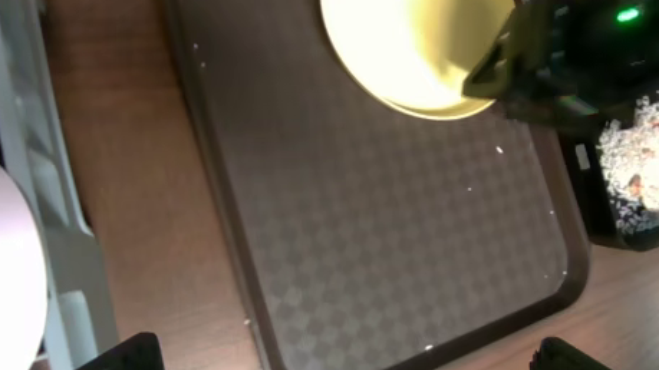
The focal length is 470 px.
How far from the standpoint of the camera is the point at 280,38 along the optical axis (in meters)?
0.36

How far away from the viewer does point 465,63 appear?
40.7 cm

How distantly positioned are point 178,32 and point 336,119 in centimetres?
13.1

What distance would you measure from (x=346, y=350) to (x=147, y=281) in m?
0.15

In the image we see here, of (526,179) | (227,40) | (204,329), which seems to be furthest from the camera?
(526,179)

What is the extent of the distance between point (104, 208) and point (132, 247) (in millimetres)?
31

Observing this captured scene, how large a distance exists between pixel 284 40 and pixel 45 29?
0.16m

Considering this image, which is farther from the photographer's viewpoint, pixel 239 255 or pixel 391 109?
pixel 391 109

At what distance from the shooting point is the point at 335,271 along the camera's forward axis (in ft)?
1.14

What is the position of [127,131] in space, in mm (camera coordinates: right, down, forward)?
(-137, -36, 323)

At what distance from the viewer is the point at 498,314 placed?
38.0 cm

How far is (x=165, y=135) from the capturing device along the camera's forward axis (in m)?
0.33

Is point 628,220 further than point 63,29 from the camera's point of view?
Yes

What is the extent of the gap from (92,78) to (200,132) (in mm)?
79

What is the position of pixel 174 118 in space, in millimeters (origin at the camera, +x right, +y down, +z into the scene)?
(-108, -47, 333)

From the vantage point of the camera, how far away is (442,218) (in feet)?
1.24

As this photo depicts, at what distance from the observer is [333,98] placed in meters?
0.37

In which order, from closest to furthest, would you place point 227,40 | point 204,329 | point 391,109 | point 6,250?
point 6,250, point 204,329, point 227,40, point 391,109

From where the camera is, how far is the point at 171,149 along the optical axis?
329mm

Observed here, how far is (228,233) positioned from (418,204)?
0.494 feet

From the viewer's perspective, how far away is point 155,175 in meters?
0.32

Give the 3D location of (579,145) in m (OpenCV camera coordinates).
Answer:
(0.224, -0.035, 0.408)

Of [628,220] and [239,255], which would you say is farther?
[628,220]
